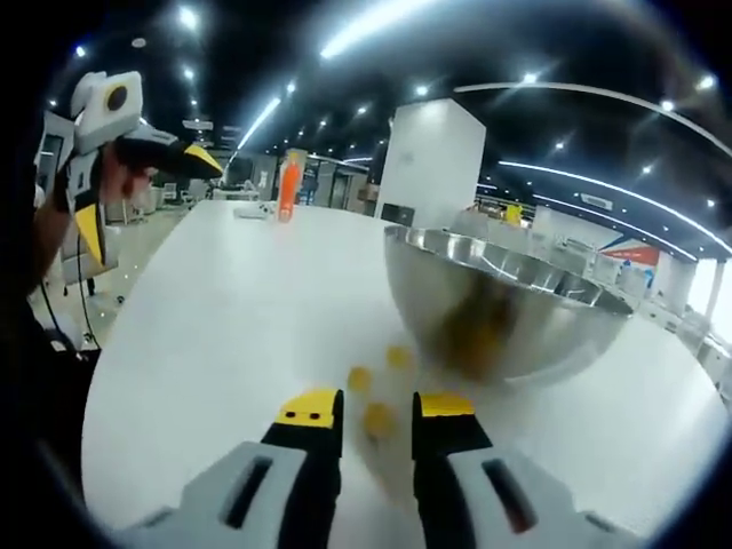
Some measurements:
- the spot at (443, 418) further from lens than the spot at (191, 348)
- No.
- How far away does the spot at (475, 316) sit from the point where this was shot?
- Around 3.5in.
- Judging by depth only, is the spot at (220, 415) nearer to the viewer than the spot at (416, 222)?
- Yes.
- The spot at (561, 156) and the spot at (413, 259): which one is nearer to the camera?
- The spot at (413, 259).
